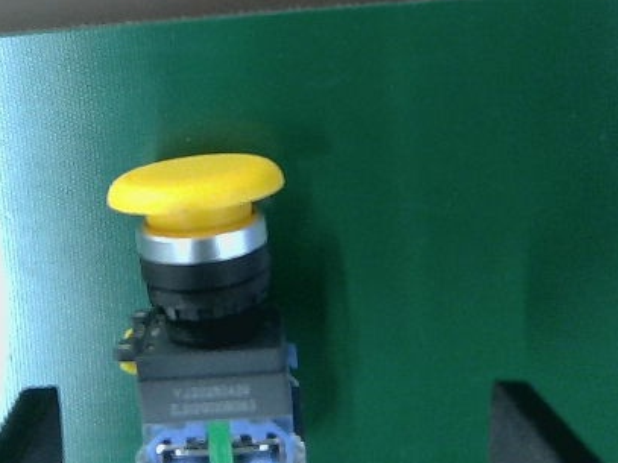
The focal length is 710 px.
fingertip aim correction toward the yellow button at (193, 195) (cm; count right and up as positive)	(-1.7, 4.7)
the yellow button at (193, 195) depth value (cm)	15.3
